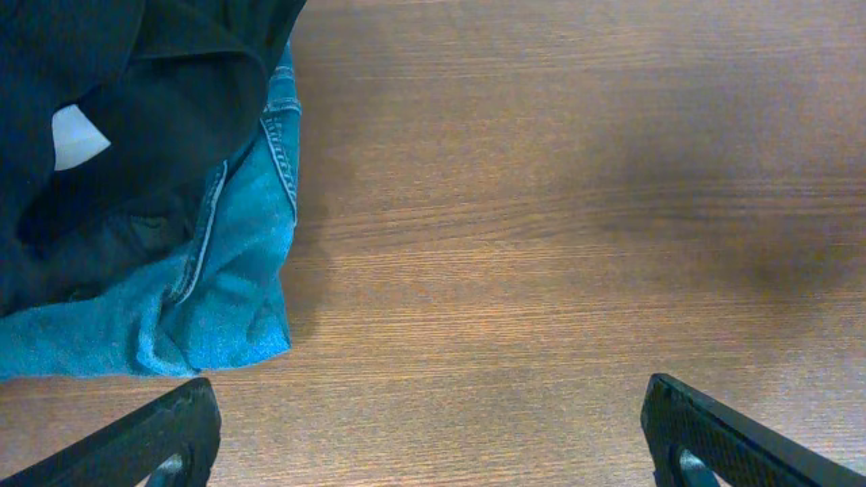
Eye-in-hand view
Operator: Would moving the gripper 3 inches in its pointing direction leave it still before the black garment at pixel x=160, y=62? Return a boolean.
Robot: true
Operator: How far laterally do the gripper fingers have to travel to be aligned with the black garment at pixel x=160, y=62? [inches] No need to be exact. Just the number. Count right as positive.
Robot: -6
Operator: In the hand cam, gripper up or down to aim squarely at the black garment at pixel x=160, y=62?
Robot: up
